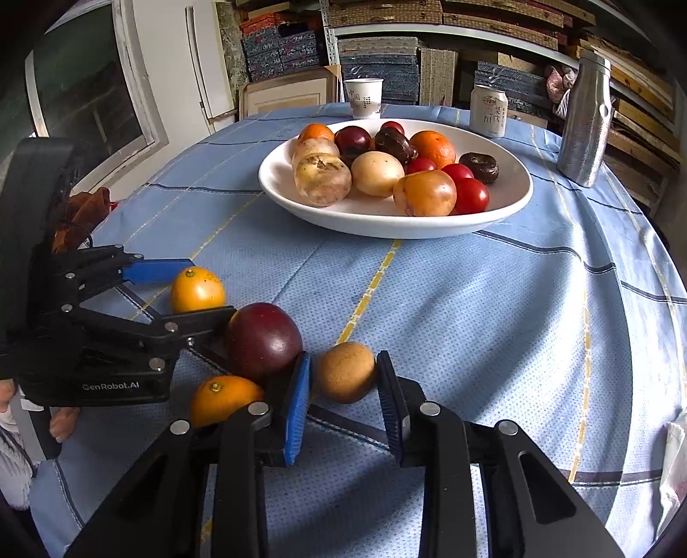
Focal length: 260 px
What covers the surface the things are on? A blue cloth
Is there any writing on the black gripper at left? Yes, there is
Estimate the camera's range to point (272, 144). 37.4 centimeters.
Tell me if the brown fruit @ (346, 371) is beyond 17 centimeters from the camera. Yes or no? No.
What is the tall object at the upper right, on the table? It is a silver metal bottle.
